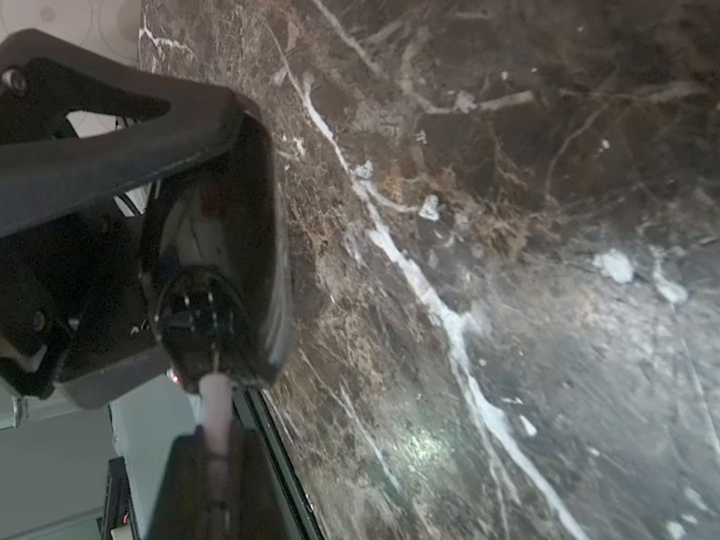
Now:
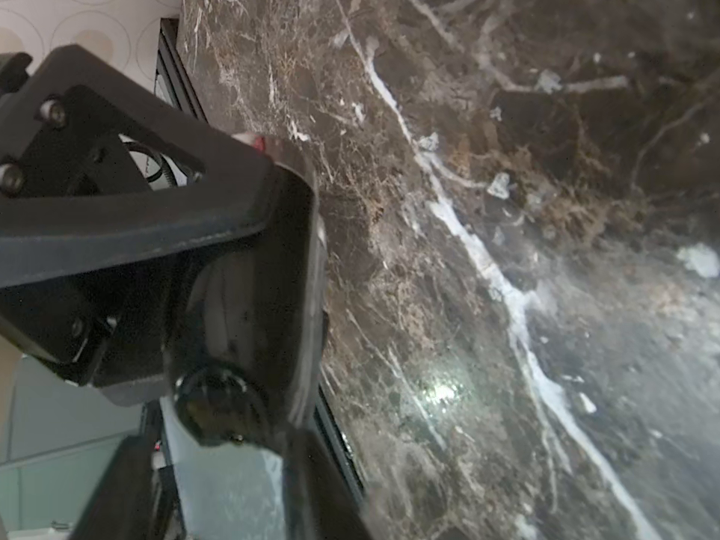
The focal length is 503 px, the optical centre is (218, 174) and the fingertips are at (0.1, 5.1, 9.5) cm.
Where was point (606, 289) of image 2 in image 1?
[534, 304]
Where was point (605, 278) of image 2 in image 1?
[531, 292]
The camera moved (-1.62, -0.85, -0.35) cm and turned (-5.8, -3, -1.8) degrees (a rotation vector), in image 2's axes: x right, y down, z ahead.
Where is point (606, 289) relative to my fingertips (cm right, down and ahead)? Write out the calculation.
Match in image 1: (534, 304)
Lens distortion: small
Without the rotation = (534, 304) rotated by (5.8, 3, 1.8) degrees = (561, 265)
Disparity in x = 561 − 606 = -45 px
Pixels from centre = 561 − 218 = 343 px
Depth = (focal length × move right − pixels from centre × move ahead) ÷ disparity = (503 × (-1.62) − 343 × (-0.35)) ÷ (-45) = (-814.86 − (-120.05)) ÷ (-45) = -694.81 ÷ (-45) = 15.4 cm
Right of the camera ≈ 11.9 cm
Down from the camera ≈ 3.3 cm
From the fingertips = (right, down, depth) − fingertips = (11.9, 3.3, 15.4) − (0.1, 5.1, 9.5) = (11.8, -1.8, 5.9) cm
Is that point where the fingertips would close? no
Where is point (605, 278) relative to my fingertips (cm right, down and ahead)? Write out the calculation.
Match in image 1: (531, 292)
Lens distortion: small
Without the rotation = (531, 292) rotated by (5.8, 3, 1.8) degrees = (559, 253)
Disparity in x = 559 − 605 = -46 px
Pixels from centre = 559 − 218 = 341 px
Depth = (focal length × move right − pixels from centre × move ahead) ÷ disparity = (503 × (-1.62) − 341 × (-0.35)) ÷ (-46) = (-814.86 − (-119.35)) ÷ (-46) = -695.51 ÷ (-46) = 15.1 cm
Right of the camera ≈ 11.6 cm
Down from the camera ≈ 2.9 cm
From the fingertips = (right, down, depth) − fingertips = (11.6, 2.9, 15.1) − (0.1, 5.1, 9.5) = (11.5, -2.2, 5.6) cm
Is that point where the fingertips would close? no
